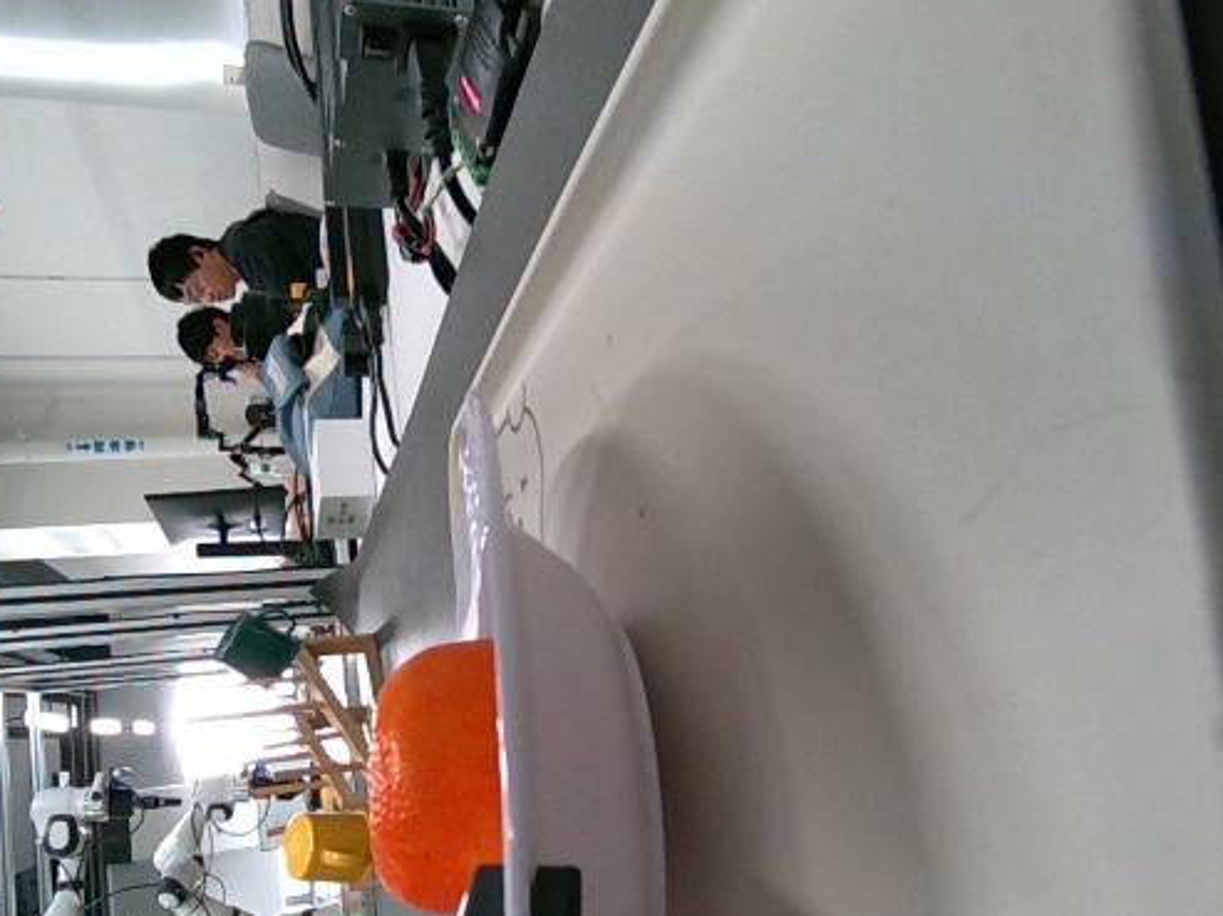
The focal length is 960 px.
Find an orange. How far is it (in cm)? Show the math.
Location: (437, 748)
Endpoints: (429, 647), (438, 913)
Span in pixels = sqrt((438 - 429)^2 + (913 - 647)^2) = 266 px
Physical span ≈ 6.0 cm
Distance = focal length * physical span / span in pixels = 960 * 6.0 / 266 = 21.7 cm
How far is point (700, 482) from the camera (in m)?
0.198
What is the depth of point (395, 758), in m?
0.212
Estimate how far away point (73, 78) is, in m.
2.793
